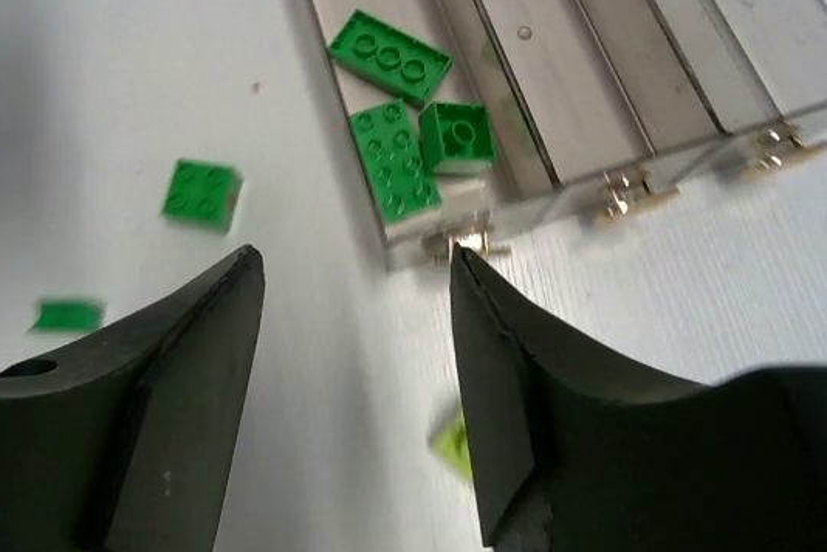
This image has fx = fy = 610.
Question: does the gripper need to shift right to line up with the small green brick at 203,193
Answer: no

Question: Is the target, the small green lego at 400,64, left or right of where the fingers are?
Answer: The small green lego at 400,64? right.

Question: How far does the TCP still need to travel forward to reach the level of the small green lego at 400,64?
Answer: Roughly 18.8 cm ahead of the tips.

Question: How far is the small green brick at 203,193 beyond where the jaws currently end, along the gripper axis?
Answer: Around 11.5 cm to go.

